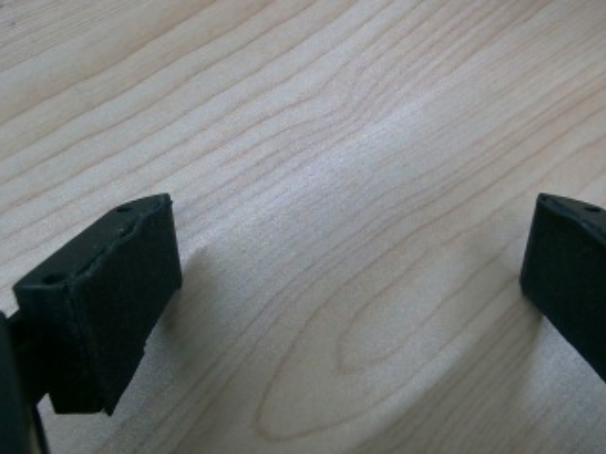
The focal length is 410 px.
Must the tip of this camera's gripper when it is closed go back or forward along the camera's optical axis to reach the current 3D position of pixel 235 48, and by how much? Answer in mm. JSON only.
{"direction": "forward", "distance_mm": 20}

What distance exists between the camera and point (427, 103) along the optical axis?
12.0 cm

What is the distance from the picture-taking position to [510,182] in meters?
0.109

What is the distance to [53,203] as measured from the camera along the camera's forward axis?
11.0cm

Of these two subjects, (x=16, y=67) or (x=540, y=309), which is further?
(x=16, y=67)

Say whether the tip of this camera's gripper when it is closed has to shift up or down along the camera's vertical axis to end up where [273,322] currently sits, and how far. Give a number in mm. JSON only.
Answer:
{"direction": "down", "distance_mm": 20}

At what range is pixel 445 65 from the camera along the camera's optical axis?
126mm

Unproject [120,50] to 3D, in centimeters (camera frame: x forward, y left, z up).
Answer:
(13.2, 5.7, 5.6)

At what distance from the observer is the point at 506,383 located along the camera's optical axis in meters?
0.089

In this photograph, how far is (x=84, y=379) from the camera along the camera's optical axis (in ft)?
0.210

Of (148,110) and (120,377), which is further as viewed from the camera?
(148,110)

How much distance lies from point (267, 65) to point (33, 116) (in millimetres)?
70

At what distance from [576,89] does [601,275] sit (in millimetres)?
79

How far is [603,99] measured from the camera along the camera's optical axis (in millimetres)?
119

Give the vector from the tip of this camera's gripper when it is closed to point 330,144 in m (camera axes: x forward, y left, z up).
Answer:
(0.005, 0.008, 0.025)

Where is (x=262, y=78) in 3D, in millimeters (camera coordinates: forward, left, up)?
(125, 12, 45)

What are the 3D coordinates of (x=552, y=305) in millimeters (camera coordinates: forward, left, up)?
(80, -51, -16)

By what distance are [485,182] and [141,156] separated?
0.311ft

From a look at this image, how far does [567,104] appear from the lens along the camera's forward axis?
4.67 inches

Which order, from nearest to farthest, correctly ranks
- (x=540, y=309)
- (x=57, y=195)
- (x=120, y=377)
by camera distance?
(x=120, y=377), (x=540, y=309), (x=57, y=195)

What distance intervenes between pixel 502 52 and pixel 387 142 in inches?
2.07

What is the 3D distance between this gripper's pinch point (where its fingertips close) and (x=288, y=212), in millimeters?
20

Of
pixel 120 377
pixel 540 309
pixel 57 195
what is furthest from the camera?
pixel 57 195

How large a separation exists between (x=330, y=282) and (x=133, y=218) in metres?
0.046

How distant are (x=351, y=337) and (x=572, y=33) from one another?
12.4cm

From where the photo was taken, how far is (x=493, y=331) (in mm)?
94
